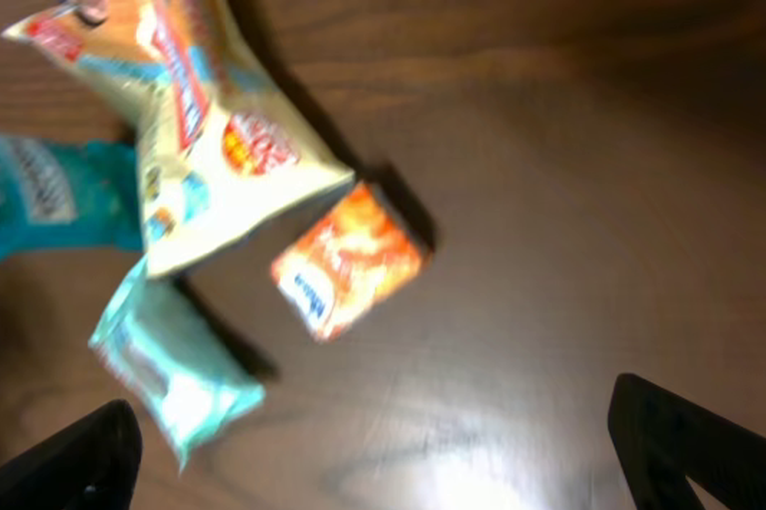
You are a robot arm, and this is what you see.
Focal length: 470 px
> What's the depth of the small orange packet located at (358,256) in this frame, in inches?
Roughly 9.2 in
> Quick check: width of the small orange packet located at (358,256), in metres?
Roughly 0.051 m
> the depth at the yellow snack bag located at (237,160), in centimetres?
Roughly 23.8 cm
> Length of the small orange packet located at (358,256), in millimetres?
Roughly 73 mm
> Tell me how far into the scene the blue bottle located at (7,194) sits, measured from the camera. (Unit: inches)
Roughly 8.8 in
